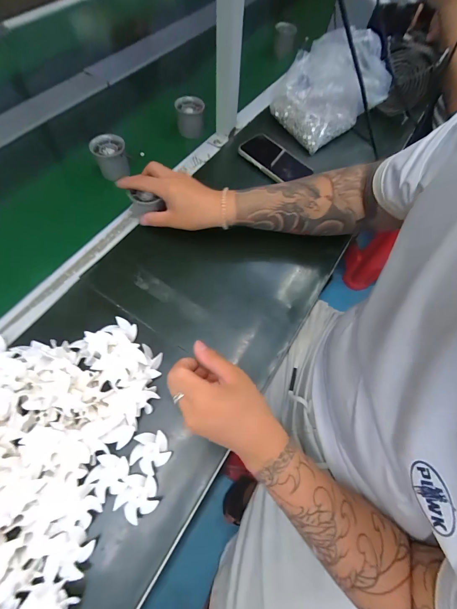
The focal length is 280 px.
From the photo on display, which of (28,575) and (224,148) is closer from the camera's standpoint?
(28,575)

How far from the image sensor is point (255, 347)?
0.390m

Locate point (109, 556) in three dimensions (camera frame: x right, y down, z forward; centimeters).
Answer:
(-11.9, 25.2, 28.5)

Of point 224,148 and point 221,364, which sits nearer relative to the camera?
point 221,364

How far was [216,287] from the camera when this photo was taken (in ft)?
1.387

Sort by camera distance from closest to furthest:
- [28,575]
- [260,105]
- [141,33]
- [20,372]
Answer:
[28,575]
[20,372]
[260,105]
[141,33]

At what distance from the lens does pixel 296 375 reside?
489 millimetres

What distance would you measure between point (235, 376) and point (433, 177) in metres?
0.273

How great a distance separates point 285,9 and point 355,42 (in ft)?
1.391

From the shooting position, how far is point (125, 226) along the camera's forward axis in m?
0.463

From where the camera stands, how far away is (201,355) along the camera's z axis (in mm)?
315

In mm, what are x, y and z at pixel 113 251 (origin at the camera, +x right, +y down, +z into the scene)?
(-178, -83, 440)

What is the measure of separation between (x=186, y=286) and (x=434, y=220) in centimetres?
29.9

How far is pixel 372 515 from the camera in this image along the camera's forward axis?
309mm

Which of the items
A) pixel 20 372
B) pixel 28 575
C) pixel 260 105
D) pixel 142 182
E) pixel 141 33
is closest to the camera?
pixel 28 575

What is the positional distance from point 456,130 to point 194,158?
0.407m

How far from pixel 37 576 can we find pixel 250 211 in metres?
0.464

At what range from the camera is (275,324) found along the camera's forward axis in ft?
1.334

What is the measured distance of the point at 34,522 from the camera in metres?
0.277

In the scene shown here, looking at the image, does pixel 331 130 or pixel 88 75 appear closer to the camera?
pixel 331 130

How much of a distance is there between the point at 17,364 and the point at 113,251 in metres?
0.199

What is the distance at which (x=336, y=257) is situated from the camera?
0.461m

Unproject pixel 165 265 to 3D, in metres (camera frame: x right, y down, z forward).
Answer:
(-0.095, -0.059, 0.431)
